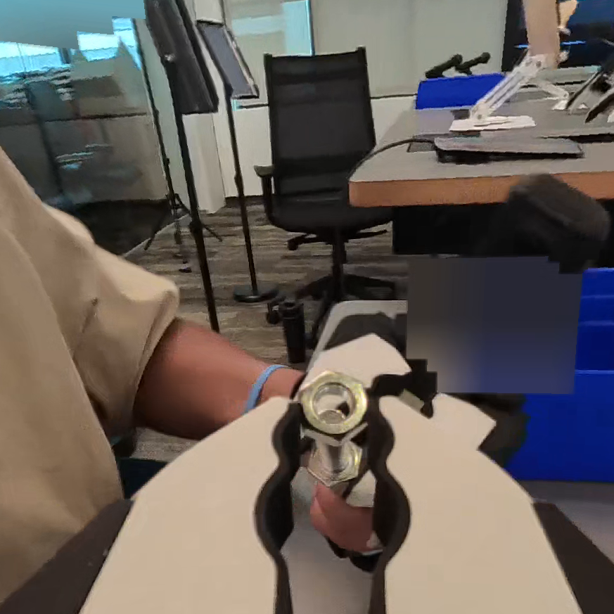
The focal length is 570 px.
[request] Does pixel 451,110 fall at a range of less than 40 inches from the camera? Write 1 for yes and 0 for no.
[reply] 0
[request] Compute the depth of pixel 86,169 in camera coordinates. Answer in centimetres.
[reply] 466.4
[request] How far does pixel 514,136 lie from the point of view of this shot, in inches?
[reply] 39.7
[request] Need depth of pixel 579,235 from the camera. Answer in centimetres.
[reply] 24.5
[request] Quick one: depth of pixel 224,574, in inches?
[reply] 2.9
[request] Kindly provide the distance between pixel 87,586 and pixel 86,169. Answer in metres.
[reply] 4.943
